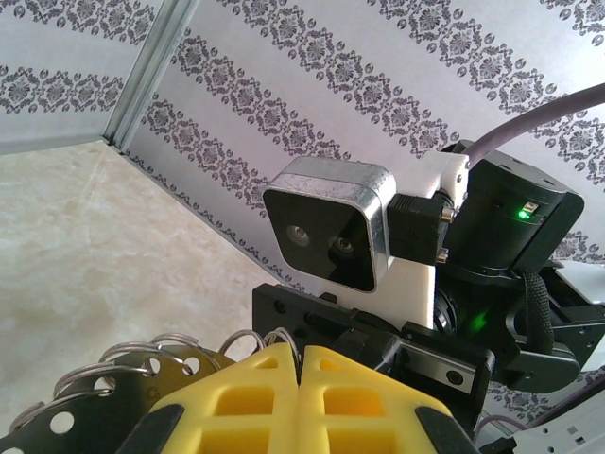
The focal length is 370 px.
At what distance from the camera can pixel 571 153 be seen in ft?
1.892

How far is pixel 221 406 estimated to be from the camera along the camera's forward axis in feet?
0.232

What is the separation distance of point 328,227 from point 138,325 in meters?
0.367

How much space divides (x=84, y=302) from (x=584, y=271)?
456mm

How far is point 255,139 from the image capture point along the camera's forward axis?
0.689m

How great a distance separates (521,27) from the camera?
540 mm

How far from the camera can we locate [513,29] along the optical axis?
54.3 centimetres

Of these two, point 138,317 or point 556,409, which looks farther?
point 556,409

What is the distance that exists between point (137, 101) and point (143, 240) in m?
0.320

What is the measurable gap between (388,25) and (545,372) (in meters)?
0.548

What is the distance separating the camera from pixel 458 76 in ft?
1.899

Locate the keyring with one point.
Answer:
[123, 407]

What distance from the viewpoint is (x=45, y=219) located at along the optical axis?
0.453 metres

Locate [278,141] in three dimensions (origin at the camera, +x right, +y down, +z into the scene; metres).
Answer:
(-0.032, -0.162, 0.680)

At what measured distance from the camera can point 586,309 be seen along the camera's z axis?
221 millimetres

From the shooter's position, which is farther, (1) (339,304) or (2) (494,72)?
(2) (494,72)

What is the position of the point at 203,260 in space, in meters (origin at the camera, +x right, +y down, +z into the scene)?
(-0.144, 0.048, 0.582)

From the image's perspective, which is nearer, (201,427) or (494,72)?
(201,427)
